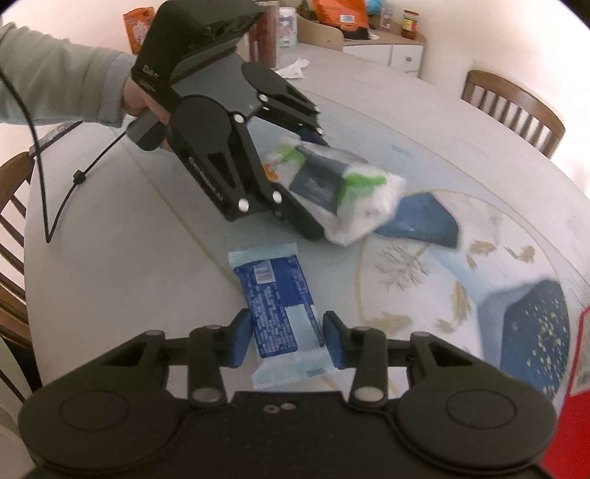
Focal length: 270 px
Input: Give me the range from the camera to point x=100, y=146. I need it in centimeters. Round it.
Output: 33 cm
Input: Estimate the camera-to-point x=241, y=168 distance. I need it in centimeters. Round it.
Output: 18 cm
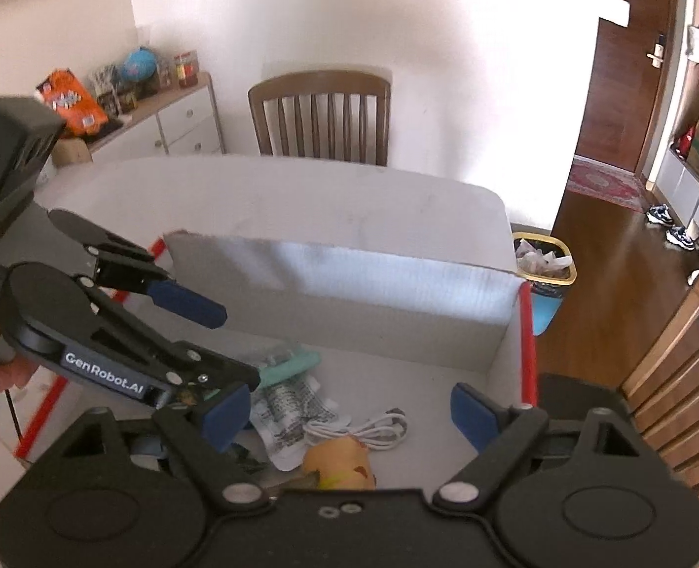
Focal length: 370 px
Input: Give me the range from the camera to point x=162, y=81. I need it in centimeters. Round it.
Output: 117 cm
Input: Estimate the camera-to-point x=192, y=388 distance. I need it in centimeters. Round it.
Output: 14 cm
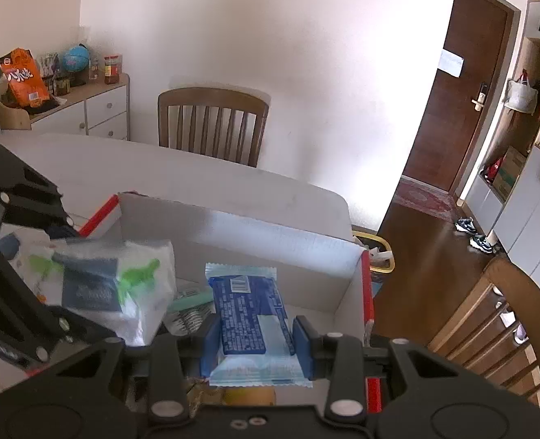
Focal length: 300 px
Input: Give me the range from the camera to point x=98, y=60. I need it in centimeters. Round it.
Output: 117 cm
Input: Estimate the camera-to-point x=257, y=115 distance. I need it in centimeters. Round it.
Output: 116 cm
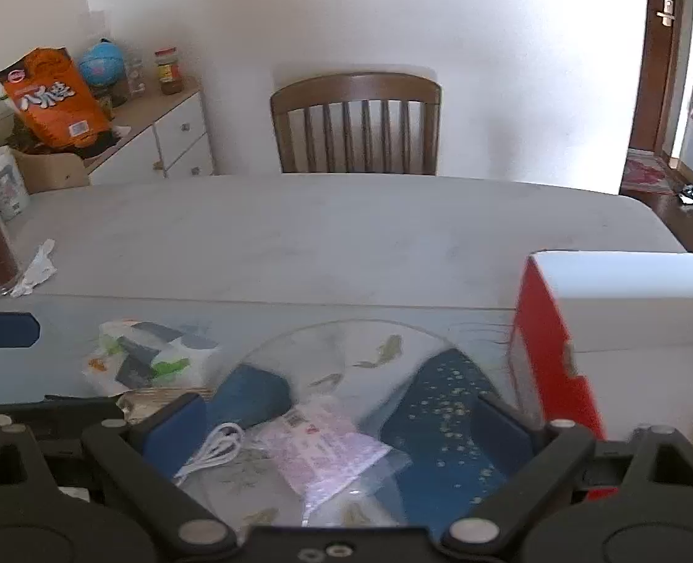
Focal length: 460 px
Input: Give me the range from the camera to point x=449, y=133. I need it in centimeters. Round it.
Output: 127 cm
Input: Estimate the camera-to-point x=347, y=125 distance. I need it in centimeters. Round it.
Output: 123 cm
